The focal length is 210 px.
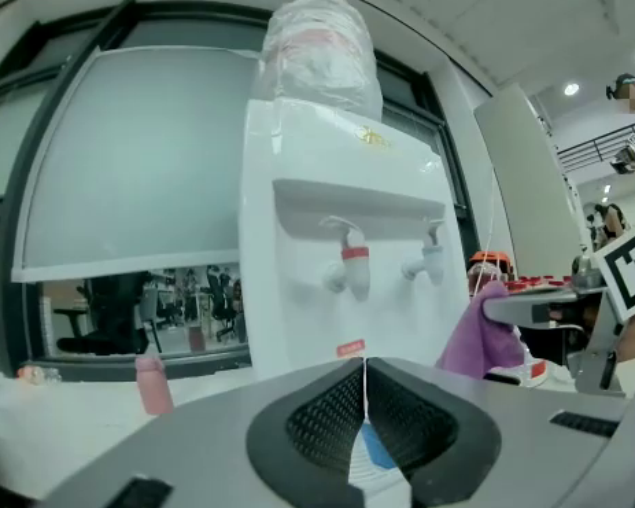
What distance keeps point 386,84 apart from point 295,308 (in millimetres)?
2010

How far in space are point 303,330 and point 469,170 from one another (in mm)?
1709

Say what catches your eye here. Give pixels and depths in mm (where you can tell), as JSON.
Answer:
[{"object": "cloth", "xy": [484, 332], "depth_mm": 178}, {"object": "water dispenser", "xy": [331, 224]}]

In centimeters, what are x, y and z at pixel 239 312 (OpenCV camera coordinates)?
(-30.9, 22.4, 79.3)

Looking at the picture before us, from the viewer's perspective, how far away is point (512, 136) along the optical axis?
89.6 centimetres

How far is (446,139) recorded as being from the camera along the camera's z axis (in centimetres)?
135.7

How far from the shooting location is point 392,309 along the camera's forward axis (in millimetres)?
234

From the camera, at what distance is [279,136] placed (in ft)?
0.597

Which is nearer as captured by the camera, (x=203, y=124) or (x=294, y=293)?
(x=294, y=293)

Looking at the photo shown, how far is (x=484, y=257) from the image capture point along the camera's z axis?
1.019 metres

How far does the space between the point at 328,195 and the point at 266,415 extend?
18.5cm

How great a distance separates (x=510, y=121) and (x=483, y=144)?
26.3cm

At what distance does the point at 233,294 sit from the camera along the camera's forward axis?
31.28 inches

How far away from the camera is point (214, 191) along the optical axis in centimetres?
81.0

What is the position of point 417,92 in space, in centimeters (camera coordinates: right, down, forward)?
(89.9, -160.2, 156.9)

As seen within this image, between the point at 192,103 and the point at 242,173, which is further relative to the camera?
the point at 192,103

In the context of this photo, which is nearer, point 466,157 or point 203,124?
point 203,124

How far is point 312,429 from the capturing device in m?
0.061
